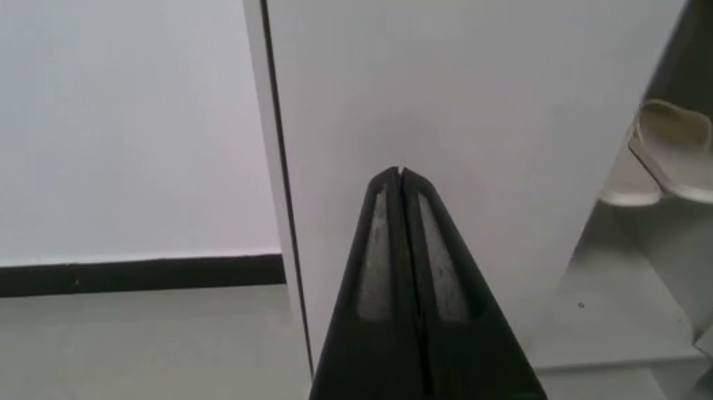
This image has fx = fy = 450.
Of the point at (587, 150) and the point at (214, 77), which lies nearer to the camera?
The point at (587, 150), by the look of it.
